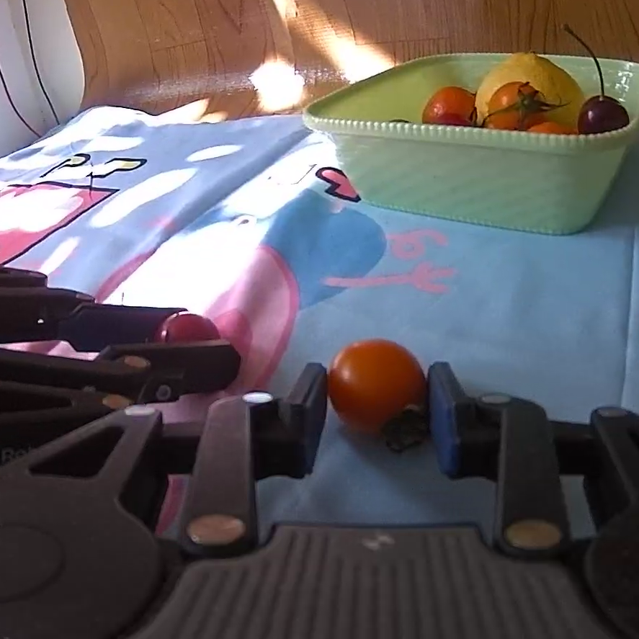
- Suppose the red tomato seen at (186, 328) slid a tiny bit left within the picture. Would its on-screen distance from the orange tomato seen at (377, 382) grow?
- Yes.
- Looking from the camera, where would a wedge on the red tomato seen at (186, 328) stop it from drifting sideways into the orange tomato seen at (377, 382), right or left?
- Right.
